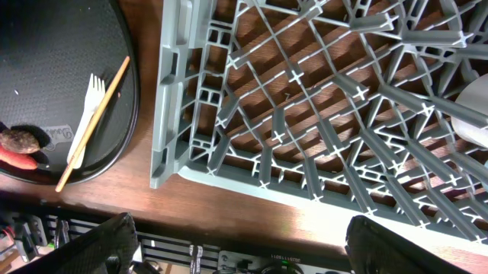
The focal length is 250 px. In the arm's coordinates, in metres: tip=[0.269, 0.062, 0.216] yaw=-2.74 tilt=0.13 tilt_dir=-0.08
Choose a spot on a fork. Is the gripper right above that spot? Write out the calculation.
Fork: pixel (95, 91)
Going straight down, the gripper lands at: (264, 100)
Error right in the image: about -0.224 m
Error up in the image: about 0.004 m
Image right, in the arm's axes = (cos(yaw), sin(yaw)) = (cos(-2.74), sin(-2.74)) = (-0.920, -0.391)
Image up, in the arm's axes = (-sin(yaw), cos(yaw)) = (0.391, -0.920)
Move = error right * image right + error up * image up = -0.224 * (-0.920, -0.391) + 0.004 * (0.391, -0.920) = (0.208, 0.084) m
New position = tip + move = (0.269, 0.062) + (0.208, 0.084) = (0.477, 0.146) m
Length of the move = sqrt(0.208^2 + 0.084^2) = 0.224 m
Lined up (within 0.02 m)? 0.224 >= 0.02, so no
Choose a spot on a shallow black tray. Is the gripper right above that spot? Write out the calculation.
Shallow black tray: pixel (65, 37)
Going straight down, the gripper lands at: (264, 100)
Error right in the image: about -0.251 m
Error up in the image: about 0.071 m
Image right, in the arm's axes = (cos(yaw), sin(yaw)) = (cos(-2.74), sin(-2.74)) = (-0.920, -0.391)
Image up, in the arm's axes = (-sin(yaw), cos(yaw)) = (0.391, -0.920)
Move = error right * image right + error up * image up = -0.251 * (-0.920, -0.391) + 0.071 * (0.391, -0.920) = (0.259, 0.033) m
New position = tip + move = (0.269, 0.062) + (0.259, 0.033) = (0.528, 0.095) m
Length of the move = sqrt(0.259^2 + 0.033^2) = 0.261 m
Lined up (within 0.02 m)? 0.261 >= 0.02, so no
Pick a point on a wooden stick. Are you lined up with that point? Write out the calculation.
Wooden stick: pixel (99, 113)
Going straight down, the gripper lands at: (264, 100)
Error right in the image: about -0.217 m
Error up in the image: about -0.022 m
Image right, in the arm's axes = (cos(yaw), sin(yaw)) = (cos(-2.74), sin(-2.74)) = (-0.920, -0.391)
Image up, in the arm's axes = (-sin(yaw), cos(yaw)) = (0.391, -0.920)
Move = error right * image right + error up * image up = -0.217 * (-0.920, -0.391) + (-0.022) * (0.391, -0.920) = (0.191, 0.105) m
New position = tip + move = (0.269, 0.062) + (0.191, 0.105) = (0.460, 0.167) m
Length of the move = sqrt(0.191^2 + 0.105^2) = 0.218 m
Lined up (within 0.02 m)? 0.218 >= 0.02, so no
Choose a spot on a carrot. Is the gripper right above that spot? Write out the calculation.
Carrot: pixel (17, 160)
Going straight down, the gripper lands at: (264, 100)
Error right in the image: about -0.363 m
Error up in the image: about -0.099 m
Image right, in the arm's axes = (cos(yaw), sin(yaw)) = (cos(-2.74), sin(-2.74)) = (-0.920, -0.391)
Image up, in the arm's axes = (-sin(yaw), cos(yaw)) = (0.391, -0.920)
Move = error right * image right + error up * image up = -0.363 * (-0.920, -0.391) + (-0.099) * (0.391, -0.920) = (0.295, 0.233) m
New position = tip + move = (0.269, 0.062) + (0.295, 0.233) = (0.564, 0.295) m
Length of the move = sqrt(0.295^2 + 0.233^2) = 0.376 m
Lined up (within 0.02 m)? 0.376 >= 0.02, so no
